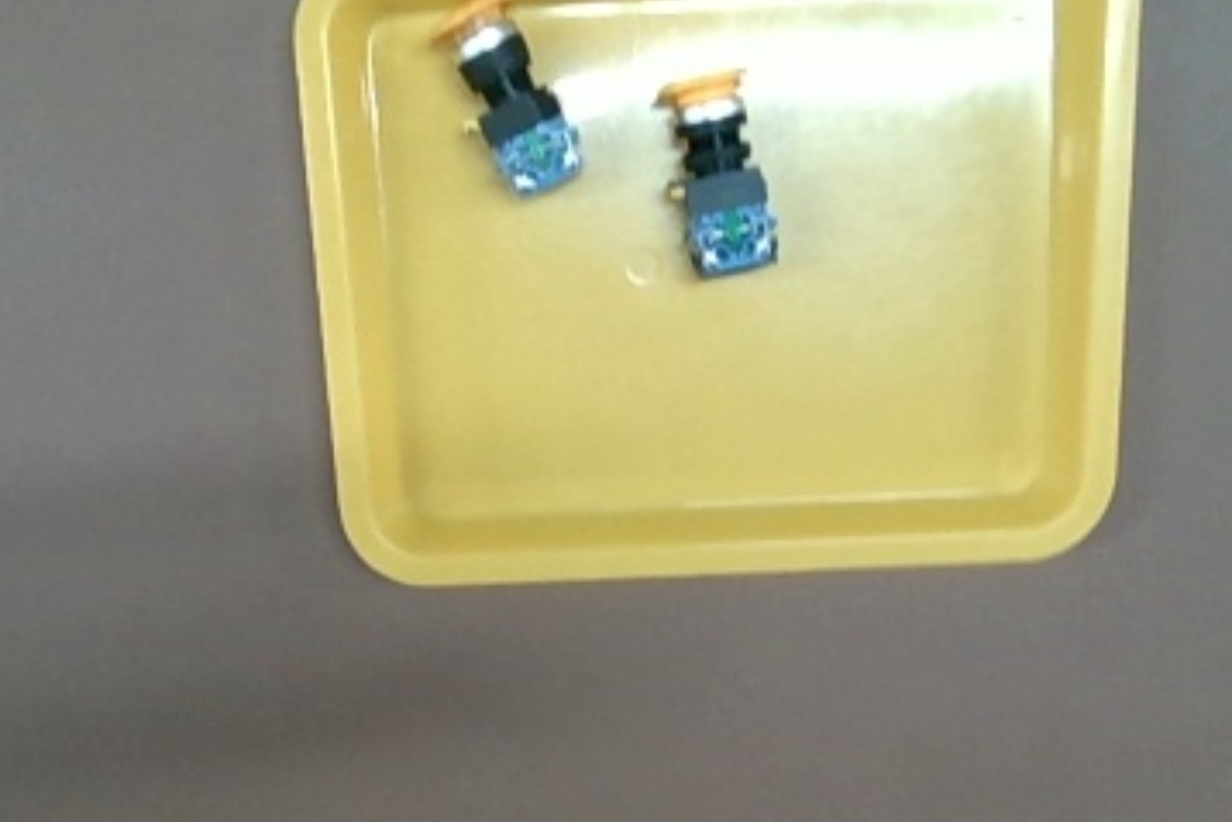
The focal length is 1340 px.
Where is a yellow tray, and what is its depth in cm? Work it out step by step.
Position in the image: (555, 404)
Edge pixels: (319, 274), (1125, 220)
Span in pixels = √((1125 − 319)² + (274 − 220)²) = 808 px
True span ≈ 33.1 cm
Depth = focal length × true span / span in pixels = 1340 × 33.1 / 808 = 54.9 cm
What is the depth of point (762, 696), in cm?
61.9
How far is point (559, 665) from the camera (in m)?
0.62
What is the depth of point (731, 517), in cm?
59.3
